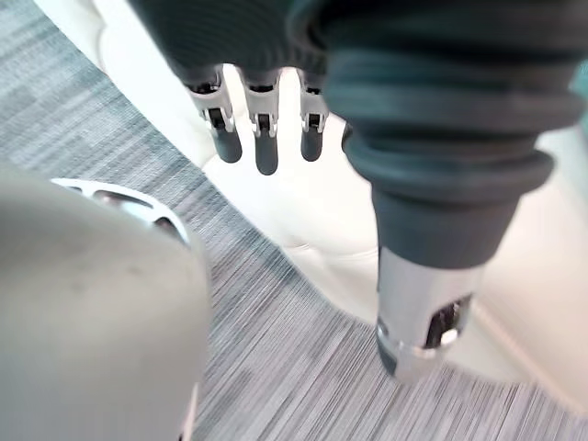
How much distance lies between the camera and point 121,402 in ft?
0.460

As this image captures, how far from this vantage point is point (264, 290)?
0.625m

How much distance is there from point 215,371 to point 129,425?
1.536 ft

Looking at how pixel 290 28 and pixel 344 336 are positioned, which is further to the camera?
pixel 344 336

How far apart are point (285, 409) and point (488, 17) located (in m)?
0.736

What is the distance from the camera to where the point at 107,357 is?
0.131m

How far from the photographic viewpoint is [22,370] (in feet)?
0.347

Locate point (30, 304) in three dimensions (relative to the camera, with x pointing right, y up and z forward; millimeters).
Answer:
(-109, -31, 112)

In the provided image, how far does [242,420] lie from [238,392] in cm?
5.8

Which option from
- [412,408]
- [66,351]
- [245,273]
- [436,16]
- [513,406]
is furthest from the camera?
[513,406]

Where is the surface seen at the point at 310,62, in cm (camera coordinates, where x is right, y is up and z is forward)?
(0.3, 4.3, 7.3)

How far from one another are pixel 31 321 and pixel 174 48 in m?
0.118

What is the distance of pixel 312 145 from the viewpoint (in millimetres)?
163

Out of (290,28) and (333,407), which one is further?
(333,407)

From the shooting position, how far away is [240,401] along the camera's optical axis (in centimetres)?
58.5

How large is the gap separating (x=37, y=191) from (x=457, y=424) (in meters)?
1.125

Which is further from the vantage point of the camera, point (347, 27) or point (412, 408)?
point (412, 408)

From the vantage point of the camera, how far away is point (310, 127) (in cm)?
15.1

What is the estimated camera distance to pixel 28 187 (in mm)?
126

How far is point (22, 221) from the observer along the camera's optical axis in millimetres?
117

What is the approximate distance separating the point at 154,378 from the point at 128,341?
0.037 metres

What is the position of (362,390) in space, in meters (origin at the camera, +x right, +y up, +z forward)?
(0.158, -0.420, 0.718)

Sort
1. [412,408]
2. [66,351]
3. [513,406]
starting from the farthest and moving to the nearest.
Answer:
[513,406] → [412,408] → [66,351]
